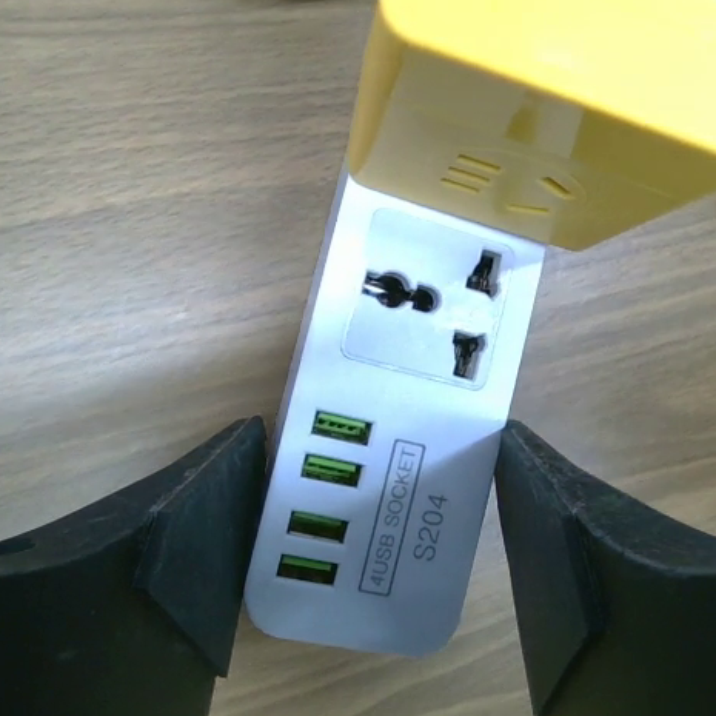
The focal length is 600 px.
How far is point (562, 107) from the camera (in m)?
0.08
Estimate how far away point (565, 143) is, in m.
0.08
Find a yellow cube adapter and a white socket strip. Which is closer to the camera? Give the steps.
Yellow cube adapter: at (558, 117), depth ≈ 7.8 cm
White socket strip: at (407, 358), depth ≈ 13.1 cm
Compare the depths: 7.8 < 13.1
Closer to the camera: yellow cube adapter
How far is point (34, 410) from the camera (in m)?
0.15
